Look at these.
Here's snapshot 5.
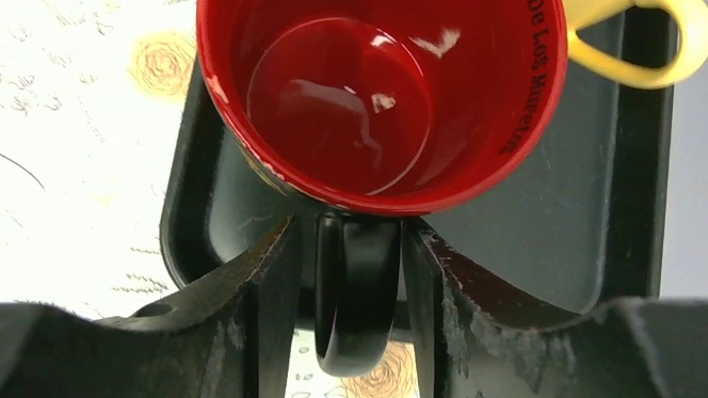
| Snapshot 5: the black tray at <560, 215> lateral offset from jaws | 114 mm right. |
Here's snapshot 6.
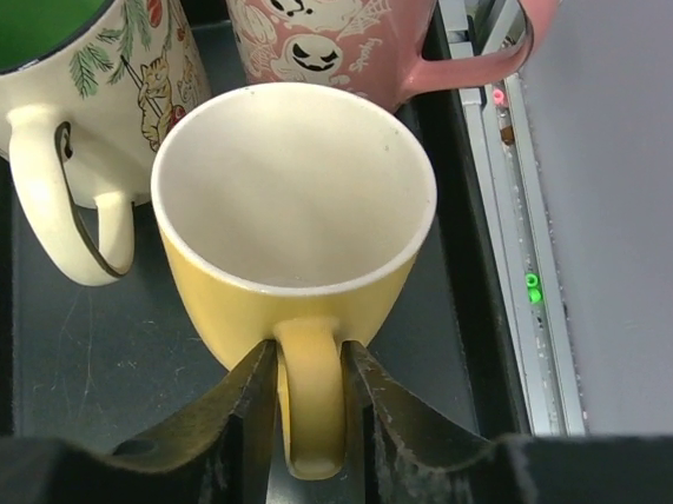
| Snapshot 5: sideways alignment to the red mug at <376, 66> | 9 mm right. |
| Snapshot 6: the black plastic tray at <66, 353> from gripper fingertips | 148 mm. |
